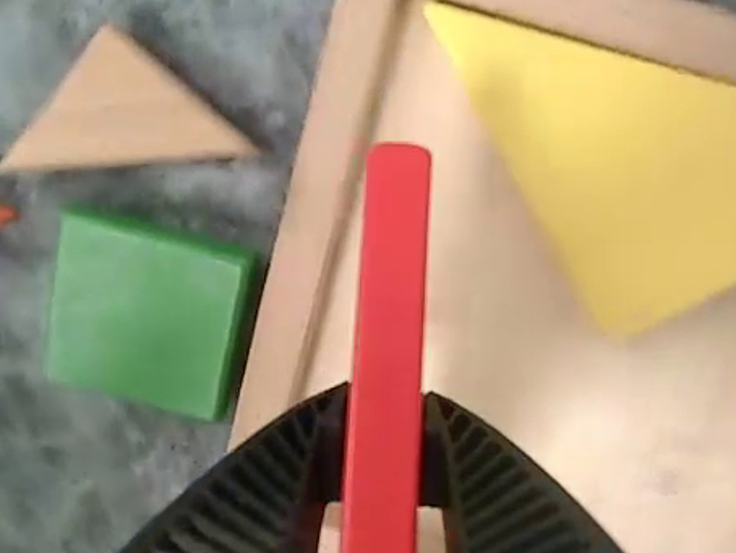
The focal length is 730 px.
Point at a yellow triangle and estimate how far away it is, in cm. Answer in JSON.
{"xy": [663, 177], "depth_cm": 13.1}
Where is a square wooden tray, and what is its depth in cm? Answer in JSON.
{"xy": [323, 184], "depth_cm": 14.3}
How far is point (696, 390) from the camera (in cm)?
15.0
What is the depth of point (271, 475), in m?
0.102
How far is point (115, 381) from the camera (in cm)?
14.8
